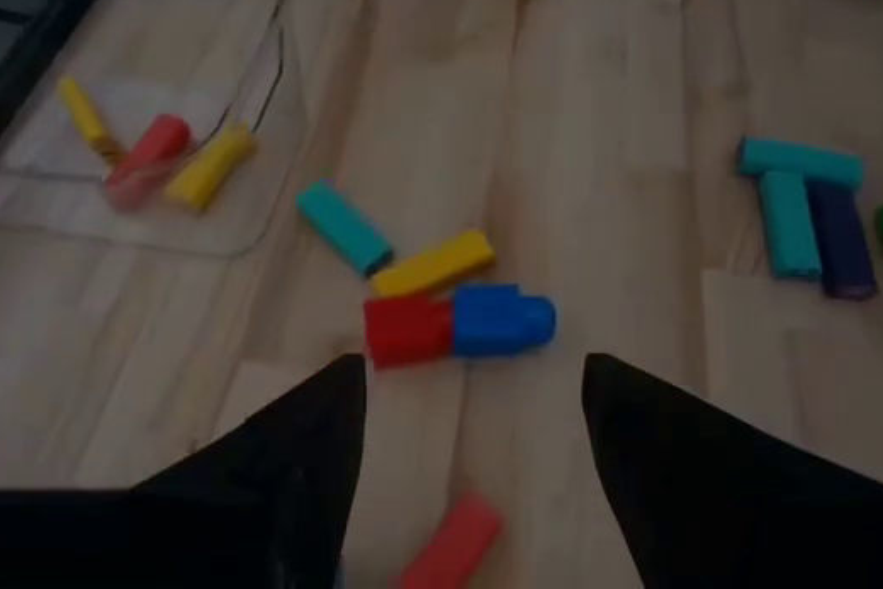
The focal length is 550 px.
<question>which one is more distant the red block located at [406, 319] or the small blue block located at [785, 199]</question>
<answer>the small blue block</answer>
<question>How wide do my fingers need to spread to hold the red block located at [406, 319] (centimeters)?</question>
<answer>4.7 cm</answer>
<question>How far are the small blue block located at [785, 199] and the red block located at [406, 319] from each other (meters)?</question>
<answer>0.259 m</answer>
